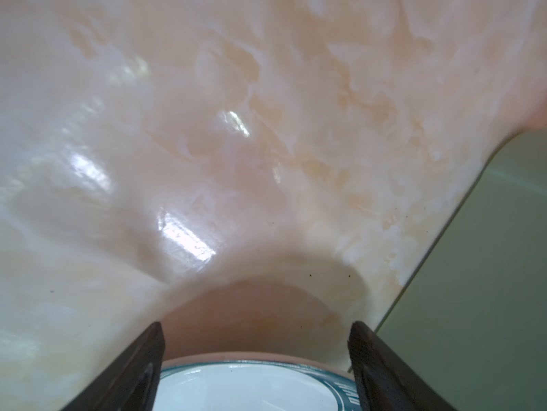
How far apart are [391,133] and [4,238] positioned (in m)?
0.16

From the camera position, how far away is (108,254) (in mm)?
90

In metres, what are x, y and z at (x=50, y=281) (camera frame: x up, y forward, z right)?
(-0.028, 0.087, -0.090)

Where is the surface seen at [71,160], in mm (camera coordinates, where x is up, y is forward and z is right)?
(14, 71, -67)

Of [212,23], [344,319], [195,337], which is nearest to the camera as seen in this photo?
[212,23]

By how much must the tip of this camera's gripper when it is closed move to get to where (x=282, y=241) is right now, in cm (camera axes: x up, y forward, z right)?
(3.3, 2.1, 1.1)

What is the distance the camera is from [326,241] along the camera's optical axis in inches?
4.98

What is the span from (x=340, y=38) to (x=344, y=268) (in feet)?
0.36

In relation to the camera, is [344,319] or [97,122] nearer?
[97,122]

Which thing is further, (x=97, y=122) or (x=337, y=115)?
(x=337, y=115)

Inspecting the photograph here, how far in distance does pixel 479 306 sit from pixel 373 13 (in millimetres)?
146

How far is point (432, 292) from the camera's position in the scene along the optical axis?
0.514 ft

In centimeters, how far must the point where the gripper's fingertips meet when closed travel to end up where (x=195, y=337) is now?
5.3

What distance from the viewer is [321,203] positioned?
4.47 inches

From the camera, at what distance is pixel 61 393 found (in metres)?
0.12

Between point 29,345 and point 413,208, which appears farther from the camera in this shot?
point 413,208

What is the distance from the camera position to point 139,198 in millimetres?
84

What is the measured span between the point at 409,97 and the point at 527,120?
8.3 cm

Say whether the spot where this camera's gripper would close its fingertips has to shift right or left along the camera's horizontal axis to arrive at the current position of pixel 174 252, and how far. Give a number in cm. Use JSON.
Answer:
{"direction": "left", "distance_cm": 3.7}

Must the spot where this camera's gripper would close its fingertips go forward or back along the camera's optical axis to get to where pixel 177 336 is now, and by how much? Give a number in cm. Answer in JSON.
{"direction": "forward", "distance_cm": 2.8}

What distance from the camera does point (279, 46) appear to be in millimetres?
76

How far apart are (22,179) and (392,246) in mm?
177

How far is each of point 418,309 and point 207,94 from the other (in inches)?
7.04

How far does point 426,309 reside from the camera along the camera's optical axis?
15.8 cm

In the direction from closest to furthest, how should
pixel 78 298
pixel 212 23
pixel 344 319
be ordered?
pixel 212 23 < pixel 78 298 < pixel 344 319

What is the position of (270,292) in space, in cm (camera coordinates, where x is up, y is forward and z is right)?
(-4.6, 13.0, -0.2)

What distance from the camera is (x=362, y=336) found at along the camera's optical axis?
8.7 centimetres
